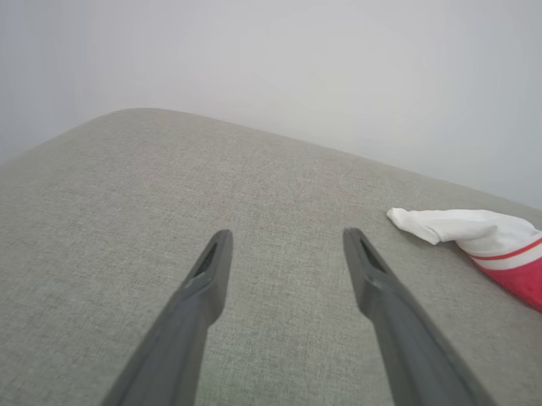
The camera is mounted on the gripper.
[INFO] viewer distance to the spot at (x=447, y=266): 23 centimetres
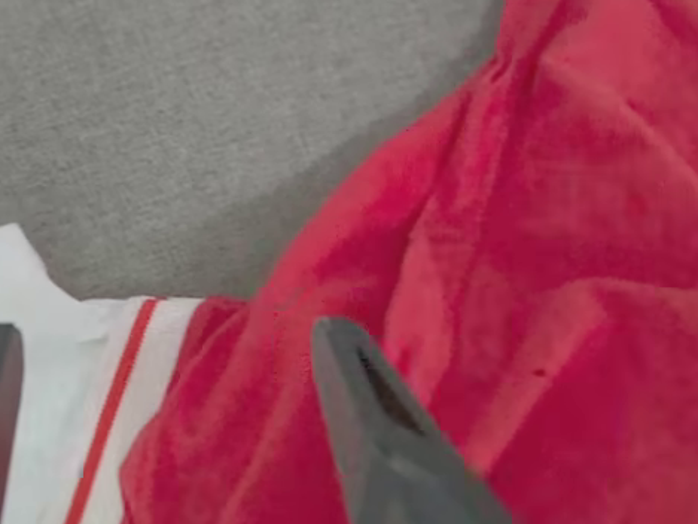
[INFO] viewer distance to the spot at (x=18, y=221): 19 centimetres
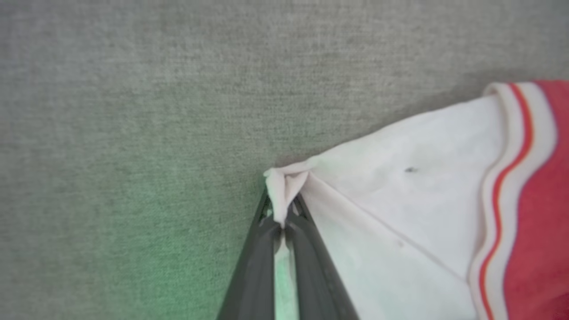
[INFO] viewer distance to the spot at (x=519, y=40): 8 centimetres
